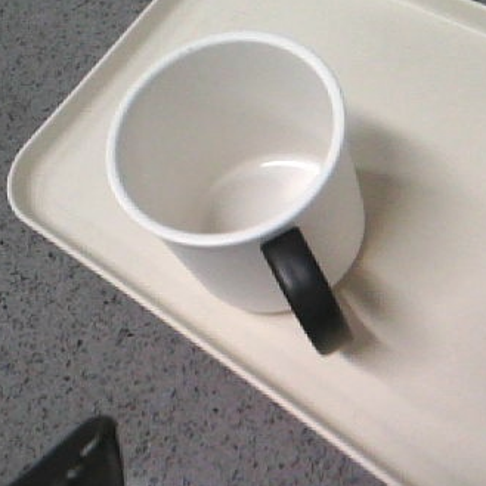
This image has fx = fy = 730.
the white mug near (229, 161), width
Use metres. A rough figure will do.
0.11
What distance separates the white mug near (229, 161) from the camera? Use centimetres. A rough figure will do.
35
